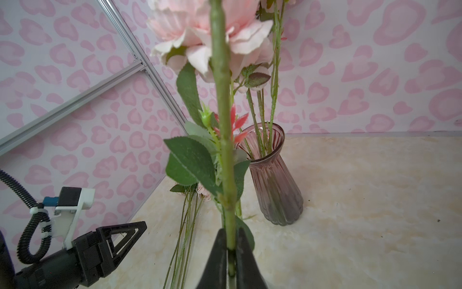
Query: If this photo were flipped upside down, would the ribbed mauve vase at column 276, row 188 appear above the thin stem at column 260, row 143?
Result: Yes.
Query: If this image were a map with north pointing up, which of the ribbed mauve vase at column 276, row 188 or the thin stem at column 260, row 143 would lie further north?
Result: The thin stem.
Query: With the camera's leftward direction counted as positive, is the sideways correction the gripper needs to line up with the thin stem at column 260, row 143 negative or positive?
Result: Negative.
